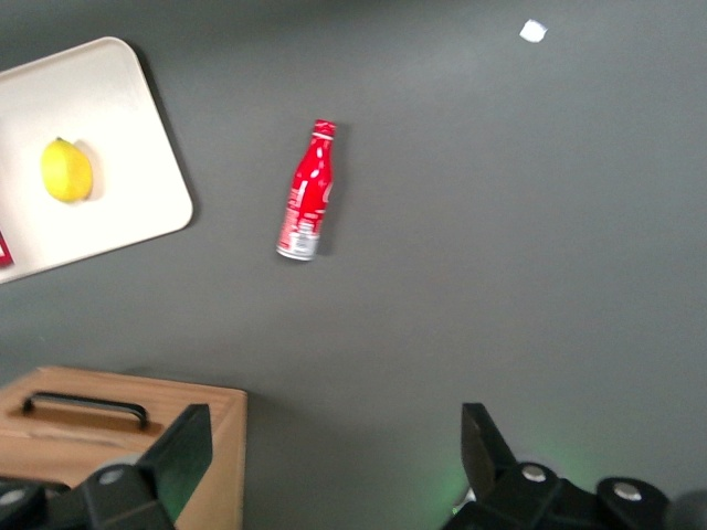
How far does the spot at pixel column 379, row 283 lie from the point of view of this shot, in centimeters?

62.6 centimeters

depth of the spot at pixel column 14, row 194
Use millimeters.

607 millimeters

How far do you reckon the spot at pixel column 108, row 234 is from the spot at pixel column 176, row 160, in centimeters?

15.1 centimeters

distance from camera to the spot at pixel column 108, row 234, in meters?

0.618 meters

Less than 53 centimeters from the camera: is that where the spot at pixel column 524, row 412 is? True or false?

False

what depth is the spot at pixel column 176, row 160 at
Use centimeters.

59.4 centimeters

